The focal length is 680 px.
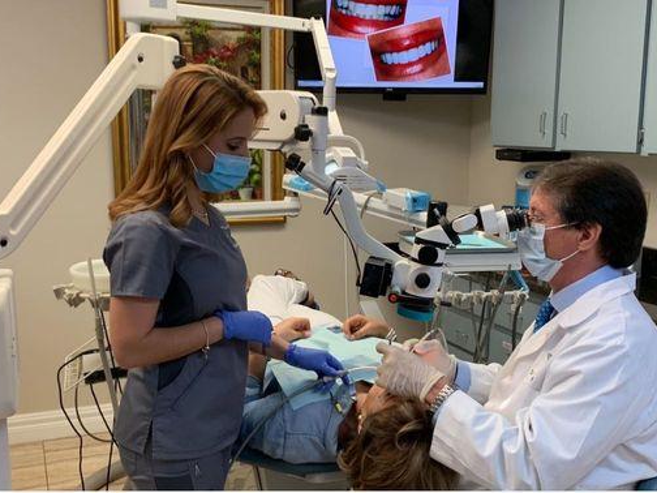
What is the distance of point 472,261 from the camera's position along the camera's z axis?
63.4 inches

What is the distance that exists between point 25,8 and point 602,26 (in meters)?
2.28

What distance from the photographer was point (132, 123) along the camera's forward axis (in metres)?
1.86

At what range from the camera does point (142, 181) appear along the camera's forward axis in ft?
4.41

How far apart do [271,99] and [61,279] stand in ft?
6.02

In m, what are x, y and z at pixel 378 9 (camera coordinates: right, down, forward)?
(0.23, -1.10, 3.16)

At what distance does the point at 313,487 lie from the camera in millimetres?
1566

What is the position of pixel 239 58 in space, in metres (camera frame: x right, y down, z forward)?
(-0.41, -0.86, 3.10)

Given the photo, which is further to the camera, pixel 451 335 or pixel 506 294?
pixel 451 335

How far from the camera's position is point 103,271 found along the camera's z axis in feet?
7.08

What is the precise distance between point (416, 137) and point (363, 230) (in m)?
2.14

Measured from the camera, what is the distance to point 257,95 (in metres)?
1.40

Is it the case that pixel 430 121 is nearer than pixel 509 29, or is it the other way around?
pixel 509 29

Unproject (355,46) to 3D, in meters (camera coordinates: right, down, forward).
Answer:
(0.13, -0.94, 3.20)

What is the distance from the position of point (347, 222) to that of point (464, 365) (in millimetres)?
438

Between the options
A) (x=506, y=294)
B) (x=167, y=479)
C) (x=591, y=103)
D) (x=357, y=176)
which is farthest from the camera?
(x=591, y=103)

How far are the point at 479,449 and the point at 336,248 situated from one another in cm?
239

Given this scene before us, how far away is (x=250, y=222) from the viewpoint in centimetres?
327

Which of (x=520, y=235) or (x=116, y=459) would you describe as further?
(x=116, y=459)

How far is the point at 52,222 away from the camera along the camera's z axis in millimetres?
2955

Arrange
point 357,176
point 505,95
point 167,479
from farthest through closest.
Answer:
point 505,95, point 357,176, point 167,479

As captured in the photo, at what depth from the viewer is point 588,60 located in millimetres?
2607

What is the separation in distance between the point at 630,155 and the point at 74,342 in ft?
8.42
